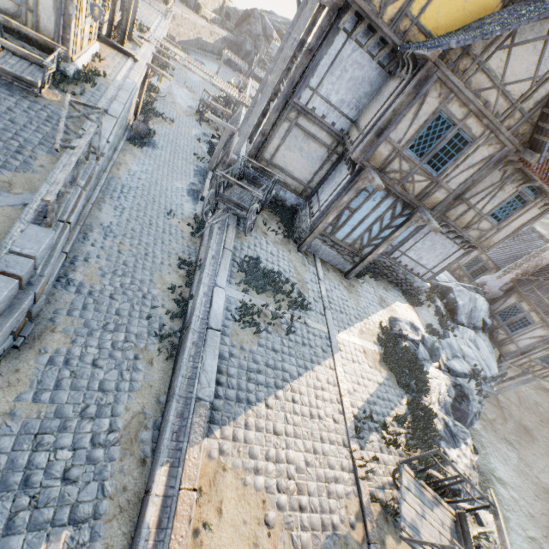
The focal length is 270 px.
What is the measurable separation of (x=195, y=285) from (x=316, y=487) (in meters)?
6.10

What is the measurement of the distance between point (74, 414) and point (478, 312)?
19973 millimetres

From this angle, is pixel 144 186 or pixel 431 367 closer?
pixel 431 367

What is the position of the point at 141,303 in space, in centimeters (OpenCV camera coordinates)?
(-363, 78, 748)

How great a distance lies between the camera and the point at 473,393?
11.7 meters

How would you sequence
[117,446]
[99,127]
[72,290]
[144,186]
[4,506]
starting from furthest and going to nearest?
1. [144,186]
2. [99,127]
3. [72,290]
4. [117,446]
5. [4,506]

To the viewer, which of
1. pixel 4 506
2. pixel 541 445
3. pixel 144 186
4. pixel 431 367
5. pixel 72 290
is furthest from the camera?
pixel 541 445

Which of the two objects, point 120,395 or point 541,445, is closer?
point 120,395

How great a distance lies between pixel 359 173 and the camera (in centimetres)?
962

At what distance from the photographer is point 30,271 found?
4.93 metres

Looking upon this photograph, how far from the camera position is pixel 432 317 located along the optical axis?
14953 millimetres

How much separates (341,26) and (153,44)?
50.3ft

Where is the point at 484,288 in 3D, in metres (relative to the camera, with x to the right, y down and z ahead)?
(14.34, 0.97, 18.77)

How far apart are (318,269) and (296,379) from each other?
5.22 metres

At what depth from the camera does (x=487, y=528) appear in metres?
6.68

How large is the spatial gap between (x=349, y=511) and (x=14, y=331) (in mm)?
7393

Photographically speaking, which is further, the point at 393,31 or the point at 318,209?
the point at 318,209

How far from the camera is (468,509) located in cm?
616

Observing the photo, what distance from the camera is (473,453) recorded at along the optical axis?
28.5 feet

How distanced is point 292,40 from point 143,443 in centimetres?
1182

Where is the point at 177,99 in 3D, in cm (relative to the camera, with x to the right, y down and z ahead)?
(-825, -1487, 2327)

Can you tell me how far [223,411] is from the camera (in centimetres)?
561

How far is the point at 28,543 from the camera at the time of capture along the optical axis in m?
3.59
